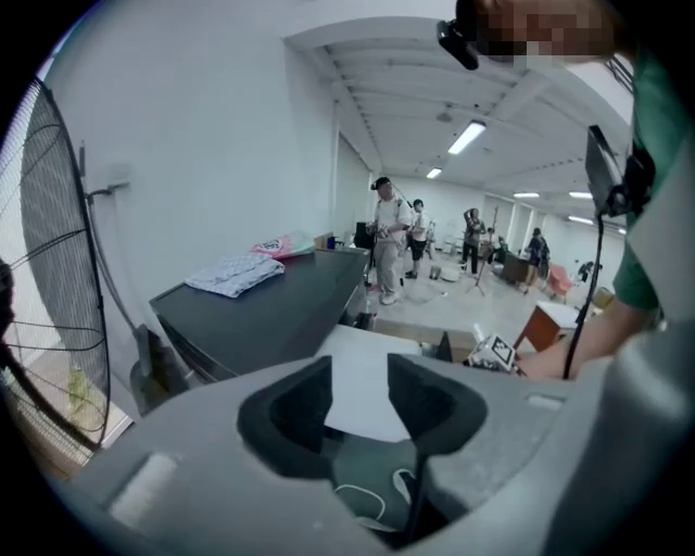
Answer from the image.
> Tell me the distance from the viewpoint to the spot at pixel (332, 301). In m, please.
Roughly 0.34 meters
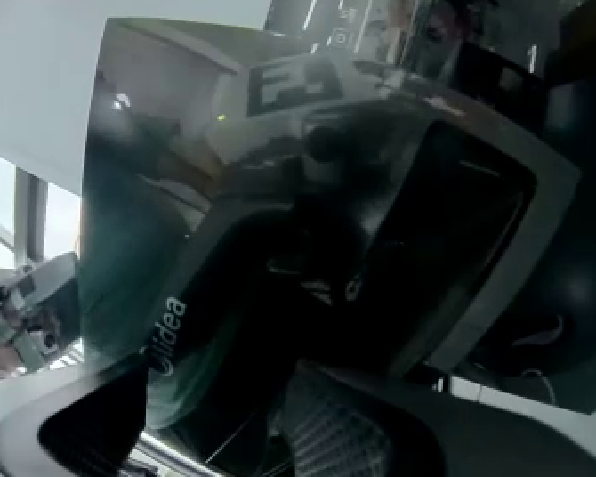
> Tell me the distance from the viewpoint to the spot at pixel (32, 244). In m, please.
Roughly 1.45 meters
